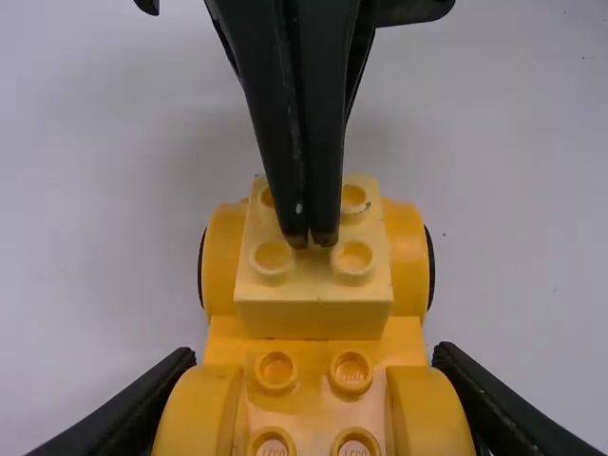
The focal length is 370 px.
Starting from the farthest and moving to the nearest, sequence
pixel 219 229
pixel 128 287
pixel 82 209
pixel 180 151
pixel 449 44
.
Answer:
1. pixel 449 44
2. pixel 180 151
3. pixel 82 209
4. pixel 128 287
5. pixel 219 229

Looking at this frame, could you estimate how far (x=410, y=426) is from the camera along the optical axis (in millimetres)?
65

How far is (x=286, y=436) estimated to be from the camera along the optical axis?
0.230 feet

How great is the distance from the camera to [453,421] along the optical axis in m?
0.062

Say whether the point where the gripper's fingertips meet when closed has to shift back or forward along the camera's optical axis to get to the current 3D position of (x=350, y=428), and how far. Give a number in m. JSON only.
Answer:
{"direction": "back", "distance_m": 0.024}

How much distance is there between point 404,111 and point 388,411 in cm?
14.4

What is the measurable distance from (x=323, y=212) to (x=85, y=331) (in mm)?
89

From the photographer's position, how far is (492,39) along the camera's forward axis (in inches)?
8.88

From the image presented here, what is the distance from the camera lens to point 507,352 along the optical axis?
0.105 meters

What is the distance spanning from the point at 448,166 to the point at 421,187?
0.018m

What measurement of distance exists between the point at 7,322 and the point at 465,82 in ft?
0.723

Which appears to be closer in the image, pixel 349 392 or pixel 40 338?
pixel 349 392

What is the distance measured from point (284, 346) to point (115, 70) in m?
0.196

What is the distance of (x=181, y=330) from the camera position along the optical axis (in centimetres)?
11.0

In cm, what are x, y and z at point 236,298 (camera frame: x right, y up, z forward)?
(-1.5, -1.3, 7.4)

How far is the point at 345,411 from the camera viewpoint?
75 millimetres

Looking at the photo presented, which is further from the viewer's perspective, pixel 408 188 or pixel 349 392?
pixel 408 188

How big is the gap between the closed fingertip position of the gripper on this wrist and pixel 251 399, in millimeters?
22

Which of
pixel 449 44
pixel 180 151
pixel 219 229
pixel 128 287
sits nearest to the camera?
pixel 219 229

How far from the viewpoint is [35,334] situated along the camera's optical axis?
10.9 cm

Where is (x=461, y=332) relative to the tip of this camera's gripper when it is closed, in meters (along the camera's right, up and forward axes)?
(0.044, 0.005, 0.014)

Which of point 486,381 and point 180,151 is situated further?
point 180,151

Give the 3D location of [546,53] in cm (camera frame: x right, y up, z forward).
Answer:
(13.7, 10.4, 21.4)

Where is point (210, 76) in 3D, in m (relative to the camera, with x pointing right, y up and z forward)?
(-0.055, 0.084, 0.199)

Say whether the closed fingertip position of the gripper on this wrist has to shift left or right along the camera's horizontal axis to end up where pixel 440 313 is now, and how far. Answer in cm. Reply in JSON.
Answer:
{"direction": "right", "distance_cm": 3.9}

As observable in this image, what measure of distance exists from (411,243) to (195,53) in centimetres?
18.9

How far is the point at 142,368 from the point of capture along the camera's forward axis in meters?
0.103
